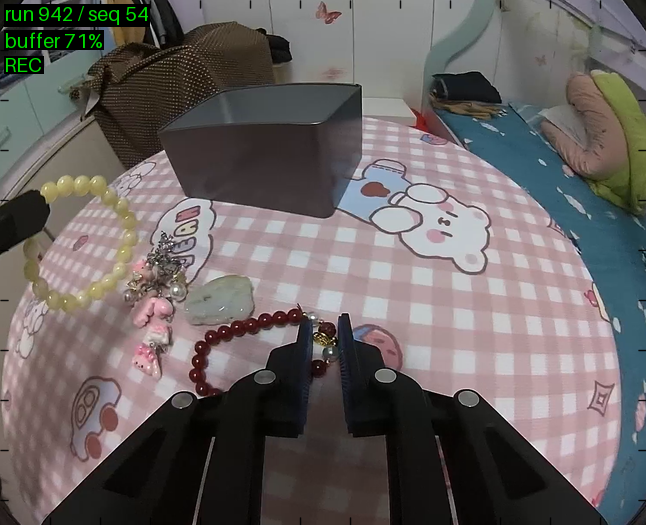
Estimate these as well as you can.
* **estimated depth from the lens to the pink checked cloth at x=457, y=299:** 134 mm
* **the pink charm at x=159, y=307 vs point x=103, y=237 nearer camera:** The pink charm at x=159, y=307
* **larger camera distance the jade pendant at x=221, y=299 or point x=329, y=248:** Point x=329, y=248
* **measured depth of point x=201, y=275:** 159 mm
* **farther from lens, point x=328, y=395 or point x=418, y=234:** Point x=418, y=234
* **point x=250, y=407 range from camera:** 62 mm
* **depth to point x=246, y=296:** 143 mm
